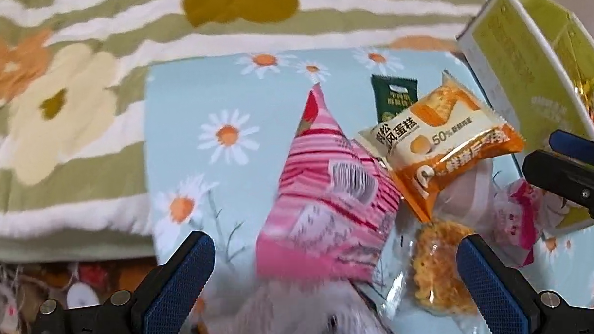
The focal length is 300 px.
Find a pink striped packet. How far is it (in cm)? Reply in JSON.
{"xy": [331, 204], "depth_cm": 16.2}
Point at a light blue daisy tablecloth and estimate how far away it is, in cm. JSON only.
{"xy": [220, 107], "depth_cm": 25.4}
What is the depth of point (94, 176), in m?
0.326
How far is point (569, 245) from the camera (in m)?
0.313
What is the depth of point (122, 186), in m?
0.338
